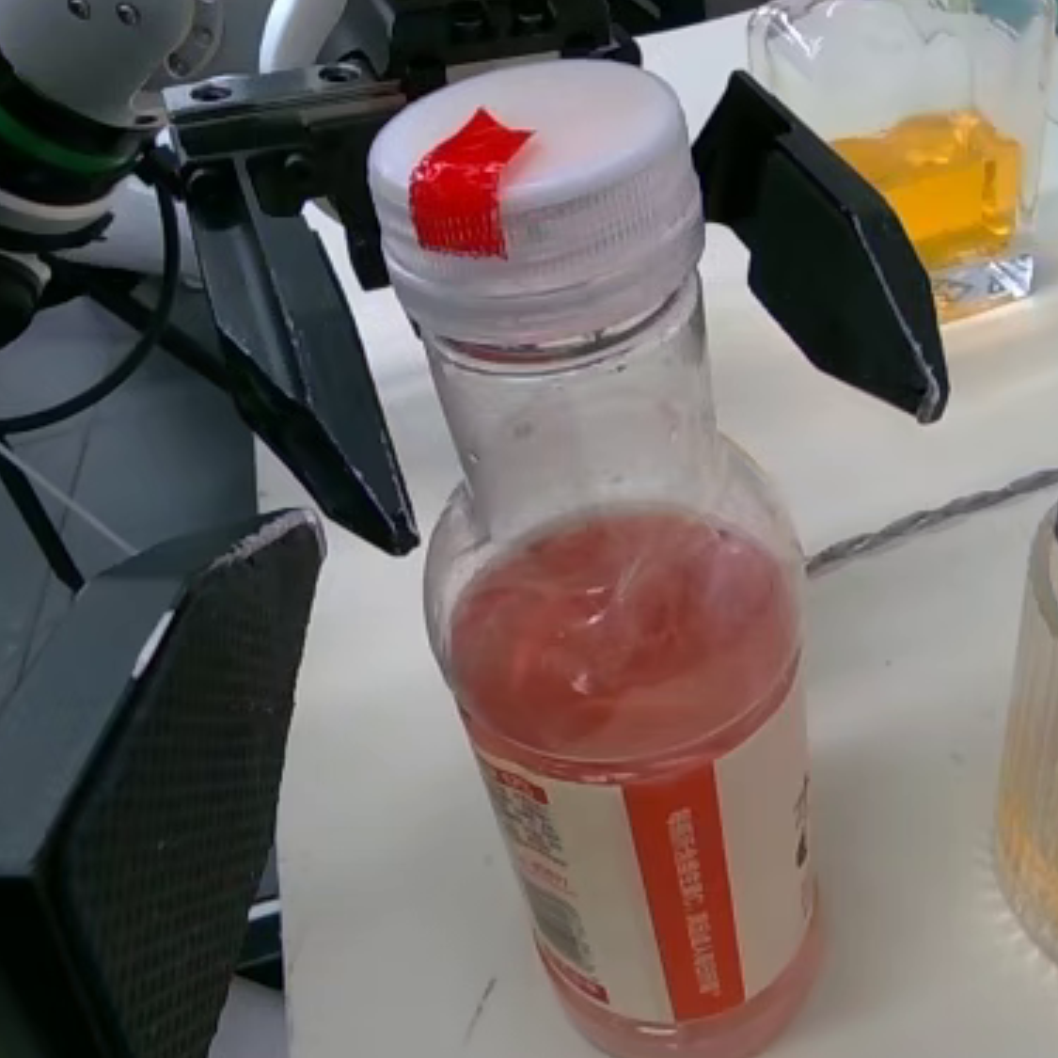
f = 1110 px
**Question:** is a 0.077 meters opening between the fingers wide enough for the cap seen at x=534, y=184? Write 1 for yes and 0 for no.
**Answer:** 1

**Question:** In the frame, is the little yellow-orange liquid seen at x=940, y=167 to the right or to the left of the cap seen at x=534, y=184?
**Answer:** Right

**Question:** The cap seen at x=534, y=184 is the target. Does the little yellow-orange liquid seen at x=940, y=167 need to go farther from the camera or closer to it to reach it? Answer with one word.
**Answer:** Closer

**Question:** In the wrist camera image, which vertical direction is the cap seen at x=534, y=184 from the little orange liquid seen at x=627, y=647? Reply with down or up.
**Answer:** Up

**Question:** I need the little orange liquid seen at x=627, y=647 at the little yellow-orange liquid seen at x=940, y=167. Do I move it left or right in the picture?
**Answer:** Right

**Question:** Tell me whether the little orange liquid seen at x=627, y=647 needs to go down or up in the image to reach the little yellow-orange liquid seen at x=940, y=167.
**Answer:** Up

